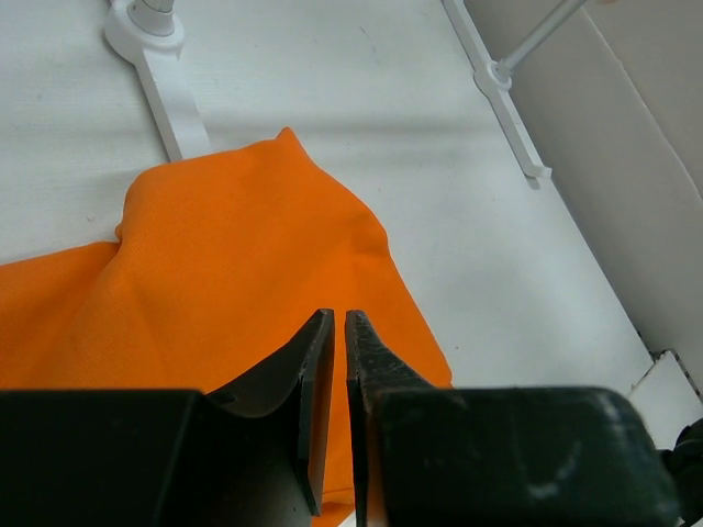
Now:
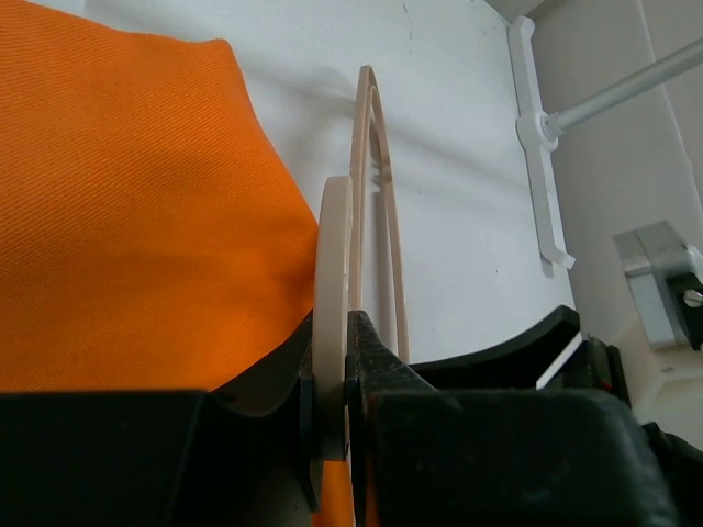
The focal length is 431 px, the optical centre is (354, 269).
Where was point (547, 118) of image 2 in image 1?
[496, 65]
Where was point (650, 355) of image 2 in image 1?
moved
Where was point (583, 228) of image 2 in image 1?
[555, 140]
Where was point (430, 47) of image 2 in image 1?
[390, 51]
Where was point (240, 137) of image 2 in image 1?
[317, 182]
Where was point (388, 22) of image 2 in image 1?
[355, 48]
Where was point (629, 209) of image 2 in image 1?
[585, 112]
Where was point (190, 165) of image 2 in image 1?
[304, 208]
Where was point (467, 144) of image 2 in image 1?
[441, 113]
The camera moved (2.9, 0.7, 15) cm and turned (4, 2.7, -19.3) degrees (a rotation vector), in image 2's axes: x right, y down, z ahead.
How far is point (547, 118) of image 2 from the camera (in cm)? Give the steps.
In image 1: (496, 65)
Lens distortion: small
With the camera's turn undone = (496, 65) rotated by (-4, -2.7, 19.3) degrees = (523, 155)
Disparity in y = 155 - 118 = 37 px
Pixels from centre = 155 - 269 = -114 px
Depth = (focal length * move down - pixels from centre * move ahead) / disparity = (431 * 0.7 - (-114) * 15) / 37 = (301.7 - (-1710)) / 37 = 2011.7 / 37 = 54.4 cm
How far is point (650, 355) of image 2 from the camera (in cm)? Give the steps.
In image 1: it moved, so can't triangulate
Estimated depth ~ 16.9 cm
